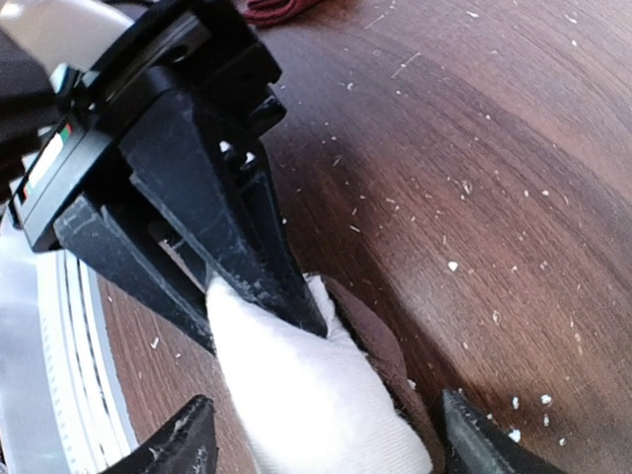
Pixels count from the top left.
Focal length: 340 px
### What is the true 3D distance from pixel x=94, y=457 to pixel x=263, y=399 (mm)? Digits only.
224

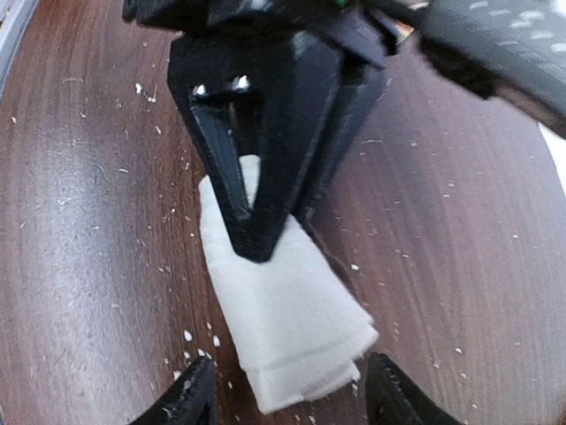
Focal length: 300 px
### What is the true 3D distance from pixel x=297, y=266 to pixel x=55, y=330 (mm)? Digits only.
112

